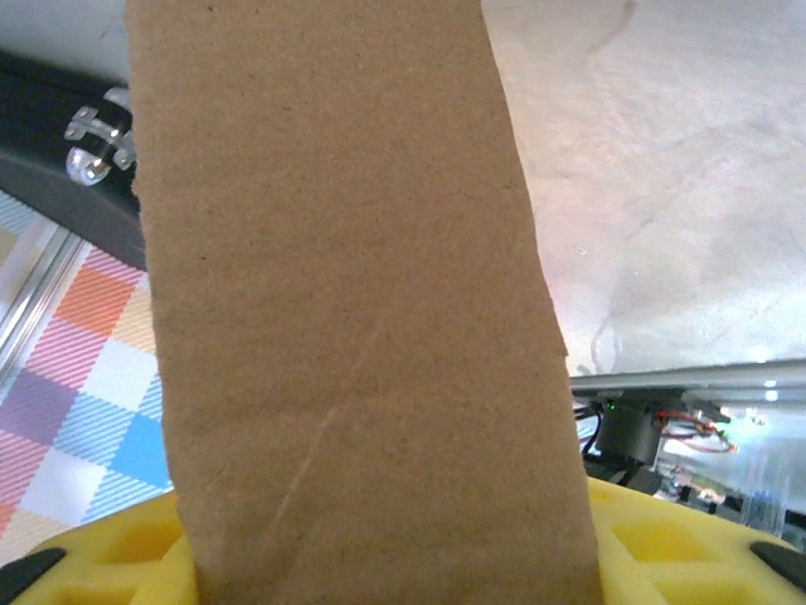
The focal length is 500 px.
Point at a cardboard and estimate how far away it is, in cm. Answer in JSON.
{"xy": [370, 437], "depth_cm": 6.7}
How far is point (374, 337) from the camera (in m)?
0.068
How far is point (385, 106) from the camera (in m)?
0.073
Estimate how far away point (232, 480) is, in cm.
6.5
